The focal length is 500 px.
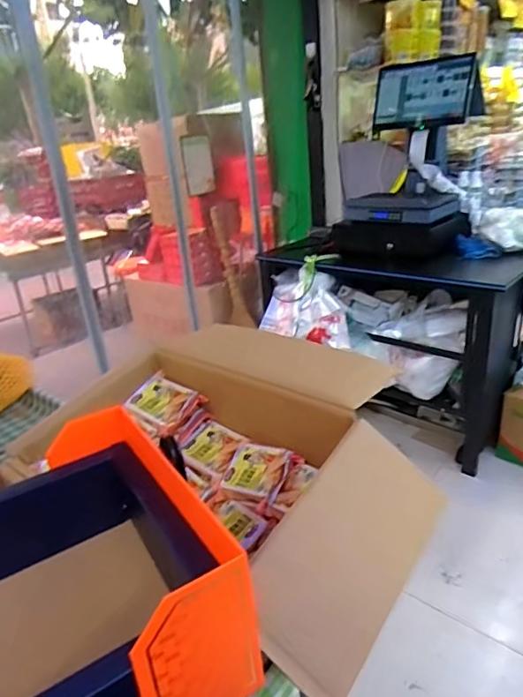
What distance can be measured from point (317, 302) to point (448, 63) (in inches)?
37.23

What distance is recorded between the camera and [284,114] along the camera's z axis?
7.783 feet

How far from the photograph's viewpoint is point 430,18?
6.299ft

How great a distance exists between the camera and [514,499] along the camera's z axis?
1.63 meters

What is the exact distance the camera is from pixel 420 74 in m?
1.78

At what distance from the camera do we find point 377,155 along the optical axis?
217.2cm

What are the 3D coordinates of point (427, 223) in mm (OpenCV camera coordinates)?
(560, -423, 1684)

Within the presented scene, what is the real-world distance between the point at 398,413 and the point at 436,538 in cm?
73.9

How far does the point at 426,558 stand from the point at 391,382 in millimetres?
621

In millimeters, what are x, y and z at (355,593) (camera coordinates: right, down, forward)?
(89, 232, 472)

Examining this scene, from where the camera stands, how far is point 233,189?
2.72m

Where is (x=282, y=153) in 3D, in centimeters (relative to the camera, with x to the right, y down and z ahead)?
(10.1, -95.1, 242.2)

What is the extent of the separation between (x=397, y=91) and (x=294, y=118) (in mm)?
642

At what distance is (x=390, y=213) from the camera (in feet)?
5.88

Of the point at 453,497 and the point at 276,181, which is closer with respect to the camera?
the point at 453,497

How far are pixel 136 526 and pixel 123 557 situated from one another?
32 millimetres

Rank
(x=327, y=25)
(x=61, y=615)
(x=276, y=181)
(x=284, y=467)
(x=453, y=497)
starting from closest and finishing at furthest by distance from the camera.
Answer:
(x=61, y=615), (x=284, y=467), (x=453, y=497), (x=327, y=25), (x=276, y=181)

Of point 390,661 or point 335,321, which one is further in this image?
point 335,321

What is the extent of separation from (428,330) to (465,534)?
677mm

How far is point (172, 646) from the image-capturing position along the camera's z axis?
0.30 m

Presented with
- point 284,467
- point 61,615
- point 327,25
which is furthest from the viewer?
point 327,25

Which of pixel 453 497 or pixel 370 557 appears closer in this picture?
pixel 370 557

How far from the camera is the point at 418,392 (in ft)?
5.78
